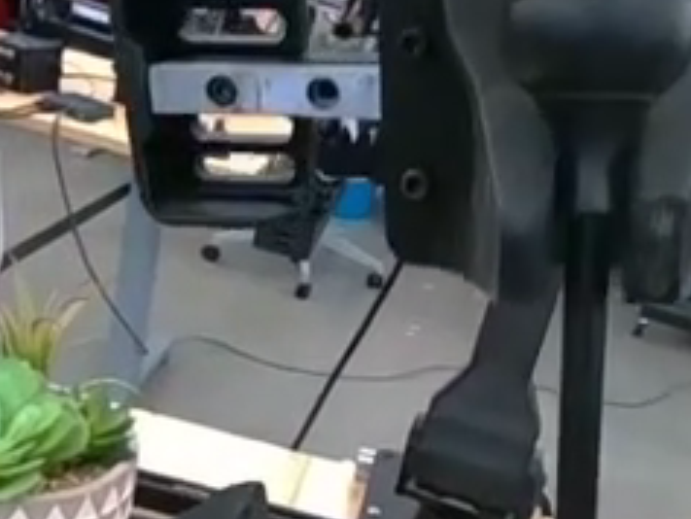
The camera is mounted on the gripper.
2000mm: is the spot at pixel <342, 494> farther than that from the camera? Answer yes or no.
No
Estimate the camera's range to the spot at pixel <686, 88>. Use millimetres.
Approximately 130mm
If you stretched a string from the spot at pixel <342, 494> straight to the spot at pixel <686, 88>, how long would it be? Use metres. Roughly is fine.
Approximately 0.64m
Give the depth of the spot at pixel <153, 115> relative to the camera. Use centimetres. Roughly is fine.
Approximately 20cm
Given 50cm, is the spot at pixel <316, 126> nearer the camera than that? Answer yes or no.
Yes
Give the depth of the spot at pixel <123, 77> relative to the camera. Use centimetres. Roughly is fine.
Approximately 19cm
